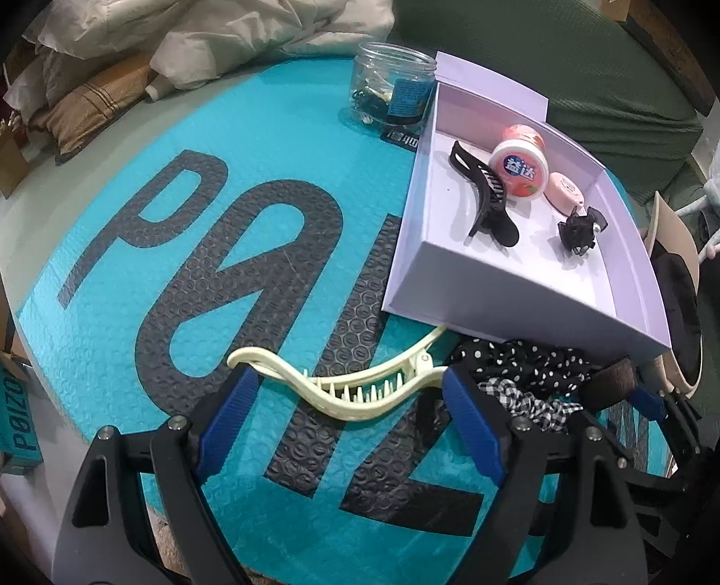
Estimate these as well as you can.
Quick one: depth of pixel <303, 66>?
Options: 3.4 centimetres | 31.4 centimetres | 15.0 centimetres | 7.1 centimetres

31.4 centimetres

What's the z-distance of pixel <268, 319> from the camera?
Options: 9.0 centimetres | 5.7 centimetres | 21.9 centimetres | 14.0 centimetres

14.0 centimetres

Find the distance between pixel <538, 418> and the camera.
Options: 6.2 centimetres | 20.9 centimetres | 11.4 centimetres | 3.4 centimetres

11.4 centimetres

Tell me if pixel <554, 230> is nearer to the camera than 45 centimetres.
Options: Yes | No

Yes

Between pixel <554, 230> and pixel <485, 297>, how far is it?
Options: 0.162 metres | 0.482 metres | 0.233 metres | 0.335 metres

0.162 metres

